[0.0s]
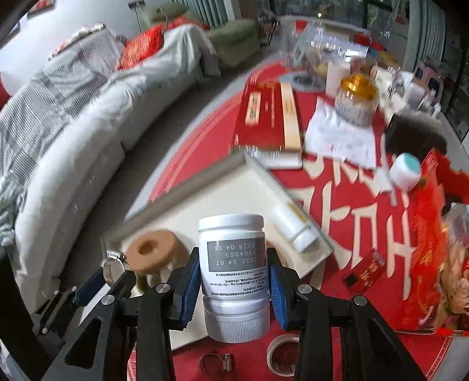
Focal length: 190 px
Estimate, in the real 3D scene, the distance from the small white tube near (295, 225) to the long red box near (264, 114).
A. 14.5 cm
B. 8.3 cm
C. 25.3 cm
C
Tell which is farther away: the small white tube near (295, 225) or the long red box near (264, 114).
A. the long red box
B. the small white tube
A
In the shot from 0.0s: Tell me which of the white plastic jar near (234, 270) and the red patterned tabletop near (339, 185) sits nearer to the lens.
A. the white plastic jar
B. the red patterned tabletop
A
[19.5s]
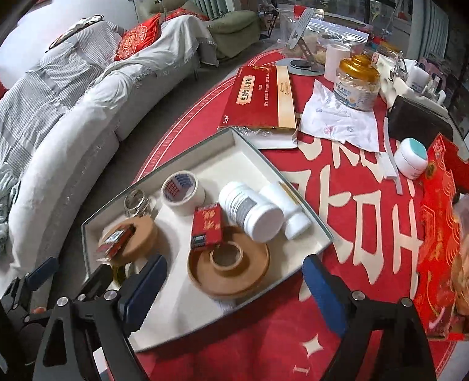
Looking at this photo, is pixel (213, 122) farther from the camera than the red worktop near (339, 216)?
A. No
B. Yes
B
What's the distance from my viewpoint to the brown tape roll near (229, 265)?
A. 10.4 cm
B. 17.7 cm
B
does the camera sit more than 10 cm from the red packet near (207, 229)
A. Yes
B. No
A
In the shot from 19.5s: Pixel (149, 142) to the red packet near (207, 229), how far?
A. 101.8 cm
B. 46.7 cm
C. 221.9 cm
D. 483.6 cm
A
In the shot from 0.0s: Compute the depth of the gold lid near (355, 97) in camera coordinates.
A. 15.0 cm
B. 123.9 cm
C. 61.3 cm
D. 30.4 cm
D
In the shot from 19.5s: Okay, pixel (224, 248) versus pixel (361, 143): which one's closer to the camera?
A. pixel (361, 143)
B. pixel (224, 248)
B
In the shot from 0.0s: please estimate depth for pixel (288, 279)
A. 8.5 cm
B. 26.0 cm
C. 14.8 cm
A
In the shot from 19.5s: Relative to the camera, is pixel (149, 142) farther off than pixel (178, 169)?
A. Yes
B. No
A
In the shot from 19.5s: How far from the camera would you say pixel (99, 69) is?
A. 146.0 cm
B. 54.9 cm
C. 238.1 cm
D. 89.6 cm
D
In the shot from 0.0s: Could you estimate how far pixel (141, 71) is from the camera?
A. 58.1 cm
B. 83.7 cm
B
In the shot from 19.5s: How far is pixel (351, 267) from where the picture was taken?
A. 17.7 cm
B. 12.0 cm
A
